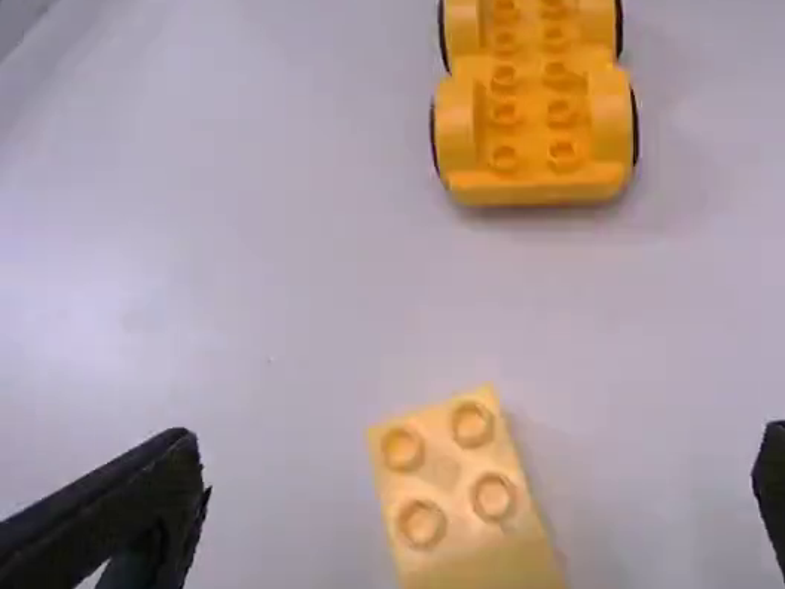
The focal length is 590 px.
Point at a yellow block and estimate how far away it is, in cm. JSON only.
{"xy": [461, 516], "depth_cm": 11.9}
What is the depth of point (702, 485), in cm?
13.6
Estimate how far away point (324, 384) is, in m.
0.16
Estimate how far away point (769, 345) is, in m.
0.15
